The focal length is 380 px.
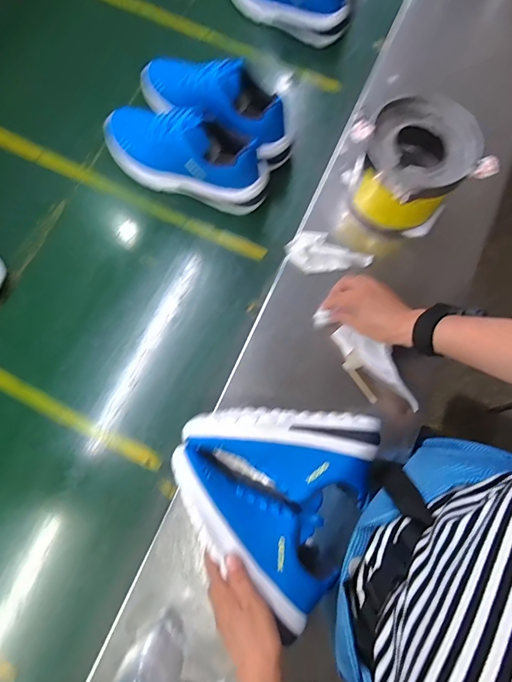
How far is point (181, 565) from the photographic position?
1.657 ft

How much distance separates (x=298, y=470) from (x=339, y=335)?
199 millimetres

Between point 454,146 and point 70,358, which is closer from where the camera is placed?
point 454,146

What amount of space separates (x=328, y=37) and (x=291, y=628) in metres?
0.874

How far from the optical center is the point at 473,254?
600 mm

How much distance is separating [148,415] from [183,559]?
7.84 inches

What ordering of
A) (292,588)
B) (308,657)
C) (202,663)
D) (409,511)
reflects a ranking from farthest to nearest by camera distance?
(308,657), (202,663), (292,588), (409,511)

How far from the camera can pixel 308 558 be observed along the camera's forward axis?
0.519 meters

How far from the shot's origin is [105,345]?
581 mm

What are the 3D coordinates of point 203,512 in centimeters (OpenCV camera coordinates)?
(-5.7, 18.5, 40.6)

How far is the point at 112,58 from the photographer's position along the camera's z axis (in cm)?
73.1

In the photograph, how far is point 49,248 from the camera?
630mm

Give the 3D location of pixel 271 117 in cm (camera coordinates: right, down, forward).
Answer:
(2.3, -32.2, 54.5)

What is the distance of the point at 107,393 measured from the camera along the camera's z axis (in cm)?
54.2

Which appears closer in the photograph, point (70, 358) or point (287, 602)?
point (287, 602)

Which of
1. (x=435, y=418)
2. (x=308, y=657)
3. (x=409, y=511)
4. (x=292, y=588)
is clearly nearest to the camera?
(x=409, y=511)

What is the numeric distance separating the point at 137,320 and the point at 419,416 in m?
0.960

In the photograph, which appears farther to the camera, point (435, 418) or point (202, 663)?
point (435, 418)

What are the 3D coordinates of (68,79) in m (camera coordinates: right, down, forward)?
(-0.367, -0.513, 0.740)

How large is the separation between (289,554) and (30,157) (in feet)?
2.331

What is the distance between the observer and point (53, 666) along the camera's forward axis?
521mm

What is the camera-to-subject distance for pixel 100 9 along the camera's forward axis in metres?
0.691

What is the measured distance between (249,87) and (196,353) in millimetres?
415
